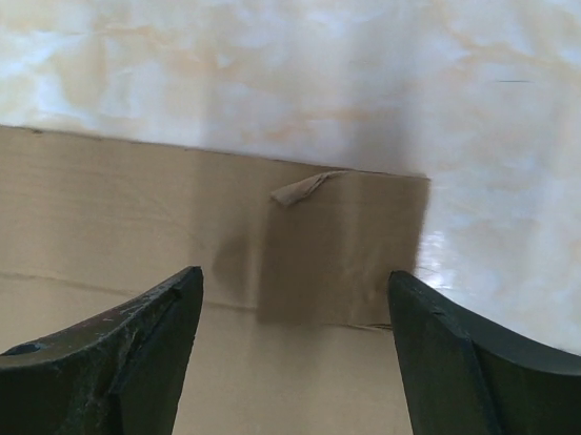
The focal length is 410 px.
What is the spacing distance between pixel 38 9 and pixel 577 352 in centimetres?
24.0

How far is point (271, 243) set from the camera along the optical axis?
0.519 feet

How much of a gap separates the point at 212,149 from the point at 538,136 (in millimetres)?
118

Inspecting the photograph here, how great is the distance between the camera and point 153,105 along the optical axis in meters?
0.15

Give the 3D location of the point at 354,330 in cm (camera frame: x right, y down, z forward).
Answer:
(2.5, 4.4, 16.0)

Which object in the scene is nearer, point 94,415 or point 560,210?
point 94,415

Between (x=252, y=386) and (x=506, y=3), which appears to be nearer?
(x=506, y=3)

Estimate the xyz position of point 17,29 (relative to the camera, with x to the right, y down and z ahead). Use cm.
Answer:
(-10.1, -6.9, 15.5)

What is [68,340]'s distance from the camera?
0.08 meters

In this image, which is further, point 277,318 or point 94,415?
point 277,318

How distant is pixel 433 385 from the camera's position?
0.10 m

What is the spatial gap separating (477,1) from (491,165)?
5.6 cm

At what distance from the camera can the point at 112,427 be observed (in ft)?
0.26

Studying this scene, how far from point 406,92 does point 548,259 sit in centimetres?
8.1

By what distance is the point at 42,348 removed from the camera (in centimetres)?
7.6

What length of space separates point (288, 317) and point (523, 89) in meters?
0.12

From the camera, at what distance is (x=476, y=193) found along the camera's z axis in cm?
14.9

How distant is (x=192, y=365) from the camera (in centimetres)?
16.9

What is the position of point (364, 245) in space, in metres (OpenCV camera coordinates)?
(0.028, 0.011, 0.155)

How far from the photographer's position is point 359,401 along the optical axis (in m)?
0.17

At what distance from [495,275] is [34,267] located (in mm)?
183

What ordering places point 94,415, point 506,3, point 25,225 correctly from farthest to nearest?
1. point 25,225
2. point 506,3
3. point 94,415

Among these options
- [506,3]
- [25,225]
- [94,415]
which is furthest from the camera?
[25,225]
